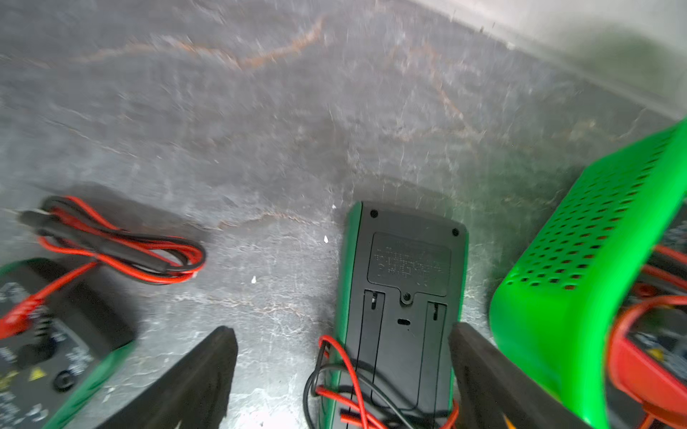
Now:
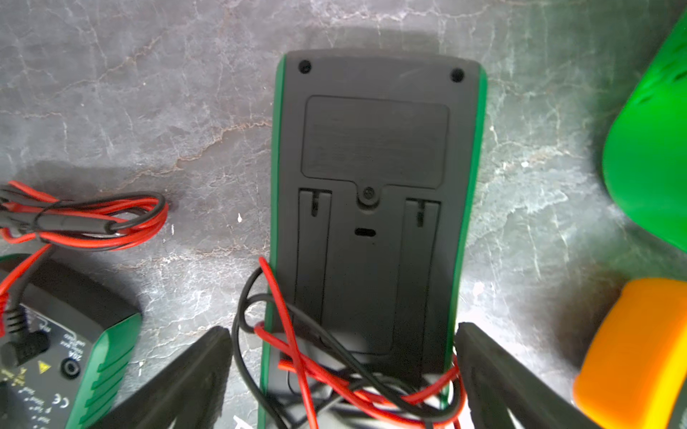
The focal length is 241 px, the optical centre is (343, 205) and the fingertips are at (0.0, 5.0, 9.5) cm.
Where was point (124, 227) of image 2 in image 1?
[175, 270]
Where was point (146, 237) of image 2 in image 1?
[182, 279]
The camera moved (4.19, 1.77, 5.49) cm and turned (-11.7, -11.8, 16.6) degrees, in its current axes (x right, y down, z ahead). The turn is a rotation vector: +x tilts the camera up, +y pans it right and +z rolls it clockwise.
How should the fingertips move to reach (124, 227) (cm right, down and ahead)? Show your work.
In image 1: (175, 270)
Lens distortion: small
With the camera's turn undone = (175, 270) rotated by (11.7, 11.8, -16.6) degrees = (260, 248)
Shift in x = 260 - 124 = 136 px
Pixels from centre = 260 - 343 = -83 px
Depth = (focal length · move right - pixels from centre · move ahead) / shift = (241 · 4.19 - (-83) · 5.49) / 136 = (1009.79 - (-455.67)) / 136 = 1465.46 / 136 = 10.8 cm
Right of the camera = (x - centre x) · depth / focal length = (124 - 343) · 10.8 / 241 = -9.8 cm
Down from the camera = (y - centre y) · depth / focal length = (227 - 205) · 10.8 / 241 = 1.0 cm
Offset = (right, down, depth) - fingertips = (-9.8, 1.0, 10.8) - (0.0, 5.0, 9.5) = (-9.8, -4.0, 1.3) cm
Would closing now pinch that exact spot? no
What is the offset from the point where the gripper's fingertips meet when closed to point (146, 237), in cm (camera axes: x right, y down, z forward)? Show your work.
In image 1: (182, 279)
Lens distortion: small
With the camera's turn undone = (182, 279) rotated by (11.7, 11.8, -16.6) degrees = (268, 254)
Shift in x = 268 - 146 = 122 px
Pixels from centre = 268 - 343 = -75 px
Depth = (focal length · move right - pixels from centre · move ahead) / shift = (241 · 4.19 - (-75) · 5.49) / 122 = (1009.79 - (-411.75)) / 122 = 1421.54 / 122 = 11.7 cm
Right of the camera = (x - centre x) · depth / focal length = (146 - 343) · 11.7 / 241 = -9.6 cm
Down from the camera = (y - centre y) · depth / focal length = (237 - 205) · 11.7 / 241 = 1.6 cm
Offset = (right, down, depth) - fingertips = (-9.6, 1.6, 11.7) - (0.0, 5.0, 9.5) = (-9.6, -3.4, 2.2) cm
Would closing now pinch that exact spot? no
